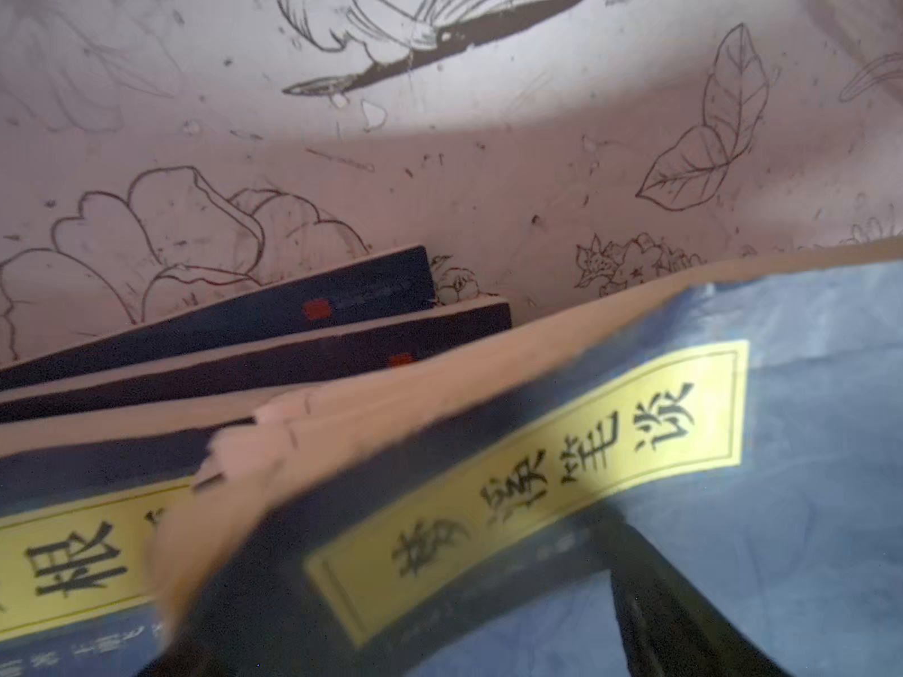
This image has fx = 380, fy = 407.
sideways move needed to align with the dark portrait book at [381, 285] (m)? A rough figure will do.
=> It's 0.02 meters left.
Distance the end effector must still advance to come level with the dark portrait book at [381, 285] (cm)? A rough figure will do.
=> 4 centimeters in the pointing direction.
